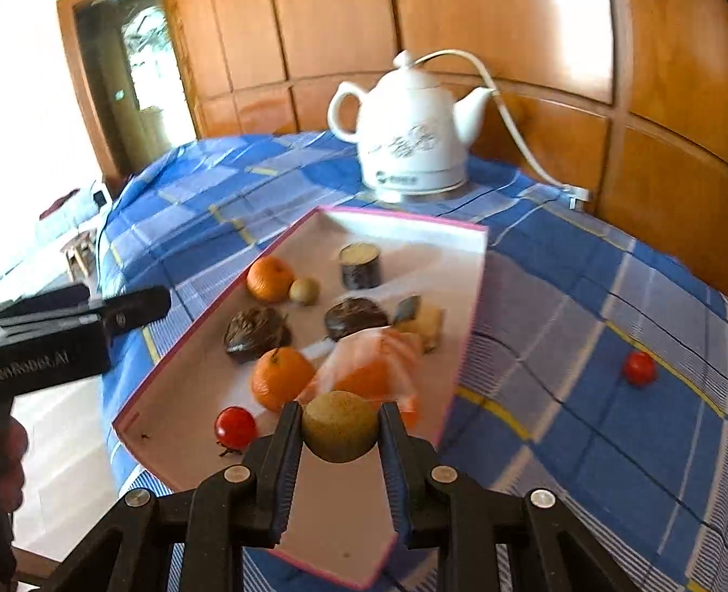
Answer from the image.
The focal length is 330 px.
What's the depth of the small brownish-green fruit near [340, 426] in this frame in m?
Roughly 0.102 meters.

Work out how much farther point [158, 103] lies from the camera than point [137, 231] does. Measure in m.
Roughly 2.505 meters.

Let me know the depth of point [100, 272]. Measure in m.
Roughly 0.456 meters.

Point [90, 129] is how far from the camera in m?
Roughly 1.602 meters.

